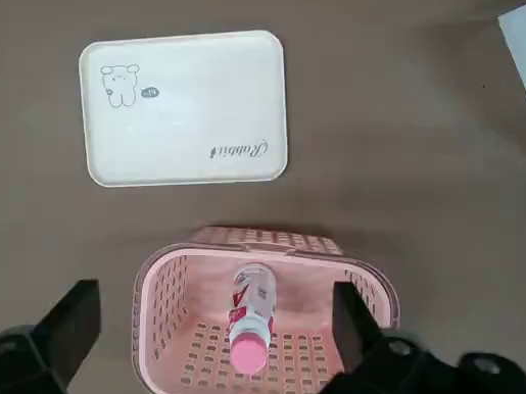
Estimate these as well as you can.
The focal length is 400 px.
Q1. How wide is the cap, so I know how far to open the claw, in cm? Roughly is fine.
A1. 4

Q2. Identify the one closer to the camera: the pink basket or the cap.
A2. cap

